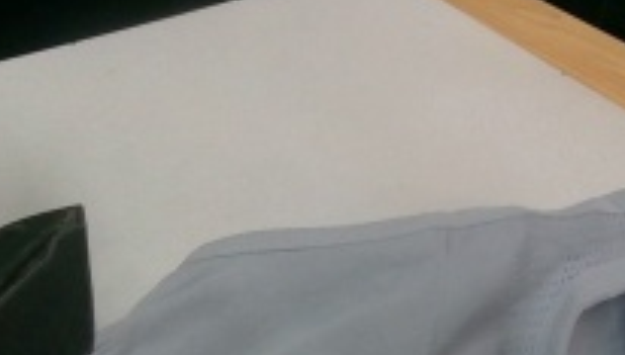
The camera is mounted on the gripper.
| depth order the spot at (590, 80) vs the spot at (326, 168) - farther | The spot at (590, 80) |
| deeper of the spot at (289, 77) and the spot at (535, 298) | The spot at (289, 77) |
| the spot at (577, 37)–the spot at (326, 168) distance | 25.5 cm |
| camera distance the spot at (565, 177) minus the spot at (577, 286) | 10.4 cm |
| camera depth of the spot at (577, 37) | 48.8 cm |
